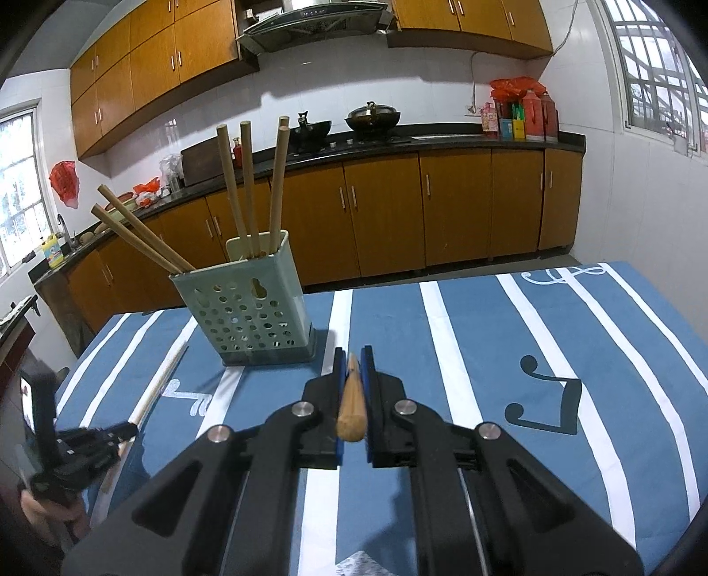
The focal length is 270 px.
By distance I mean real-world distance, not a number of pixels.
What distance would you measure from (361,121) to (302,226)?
675 mm

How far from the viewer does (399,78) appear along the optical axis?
54.91 inches

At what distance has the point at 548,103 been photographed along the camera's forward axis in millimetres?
1115

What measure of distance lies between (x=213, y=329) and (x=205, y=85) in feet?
6.160

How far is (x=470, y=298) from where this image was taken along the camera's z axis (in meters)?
0.364

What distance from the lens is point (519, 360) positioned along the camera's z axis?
0.839 ft

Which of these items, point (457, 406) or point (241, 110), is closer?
point (457, 406)

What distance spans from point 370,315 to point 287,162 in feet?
3.806

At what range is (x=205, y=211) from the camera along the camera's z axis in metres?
1.291

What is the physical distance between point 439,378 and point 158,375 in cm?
38.3

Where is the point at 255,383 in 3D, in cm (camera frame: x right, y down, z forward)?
(-11.4, 11.1, 29.0)

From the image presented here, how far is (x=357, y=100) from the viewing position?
148.4 centimetres

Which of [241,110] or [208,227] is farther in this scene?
[241,110]

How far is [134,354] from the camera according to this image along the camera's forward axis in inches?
13.97

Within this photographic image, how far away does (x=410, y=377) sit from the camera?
27.0 cm

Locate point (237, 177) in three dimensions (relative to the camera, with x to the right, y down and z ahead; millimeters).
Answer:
(-602, -580, 1248)

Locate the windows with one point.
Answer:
(659, 66)

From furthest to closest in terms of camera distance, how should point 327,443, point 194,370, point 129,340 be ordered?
1. point 129,340
2. point 194,370
3. point 327,443
